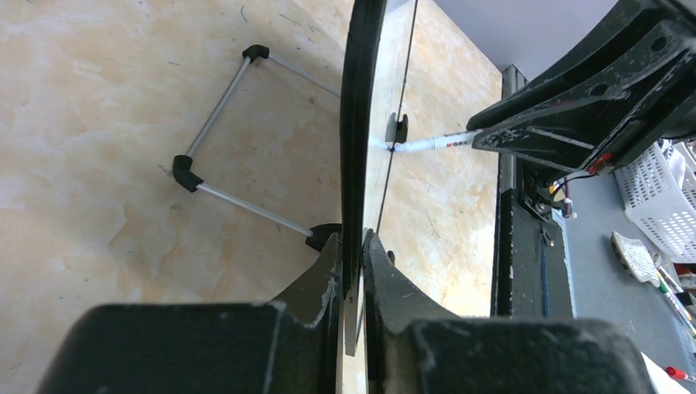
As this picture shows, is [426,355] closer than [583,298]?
Yes

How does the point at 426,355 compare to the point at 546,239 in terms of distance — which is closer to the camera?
the point at 426,355

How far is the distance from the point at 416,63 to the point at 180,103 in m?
0.348

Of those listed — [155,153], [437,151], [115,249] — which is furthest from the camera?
[437,151]

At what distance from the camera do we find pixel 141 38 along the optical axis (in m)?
0.255

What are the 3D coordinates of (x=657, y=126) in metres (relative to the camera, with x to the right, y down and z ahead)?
(0.185, -0.043, 0.213)

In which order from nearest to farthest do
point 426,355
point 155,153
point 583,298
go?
point 426,355
point 155,153
point 583,298

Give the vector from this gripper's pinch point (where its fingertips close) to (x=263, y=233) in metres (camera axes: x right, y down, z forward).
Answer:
(-0.063, 0.006, 0.097)

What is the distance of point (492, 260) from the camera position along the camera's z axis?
1.329 ft

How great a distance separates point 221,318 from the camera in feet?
0.113

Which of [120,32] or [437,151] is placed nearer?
[120,32]

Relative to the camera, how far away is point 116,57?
238mm

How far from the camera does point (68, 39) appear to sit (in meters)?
0.223

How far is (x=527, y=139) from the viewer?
0.821 feet

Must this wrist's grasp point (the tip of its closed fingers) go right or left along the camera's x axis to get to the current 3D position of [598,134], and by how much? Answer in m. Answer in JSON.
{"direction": "right", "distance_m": 0.163}

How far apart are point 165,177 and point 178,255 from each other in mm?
52

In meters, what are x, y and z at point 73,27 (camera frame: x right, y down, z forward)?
(-0.183, -0.111, 0.229)

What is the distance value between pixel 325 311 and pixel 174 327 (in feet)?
0.156

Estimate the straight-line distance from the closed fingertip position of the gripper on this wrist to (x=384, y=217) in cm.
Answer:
17.9

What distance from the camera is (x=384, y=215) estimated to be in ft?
1.074

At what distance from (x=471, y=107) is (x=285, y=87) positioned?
1.099ft

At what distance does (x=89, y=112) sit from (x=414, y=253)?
0.878ft

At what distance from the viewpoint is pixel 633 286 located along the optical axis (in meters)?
0.618

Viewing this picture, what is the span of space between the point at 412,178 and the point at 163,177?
0.239 metres

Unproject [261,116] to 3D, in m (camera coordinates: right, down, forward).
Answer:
(-0.076, -0.065, 0.290)

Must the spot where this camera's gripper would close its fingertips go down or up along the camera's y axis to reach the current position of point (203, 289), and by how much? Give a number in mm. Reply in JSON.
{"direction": "down", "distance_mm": 35}

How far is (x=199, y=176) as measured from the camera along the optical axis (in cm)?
23.6
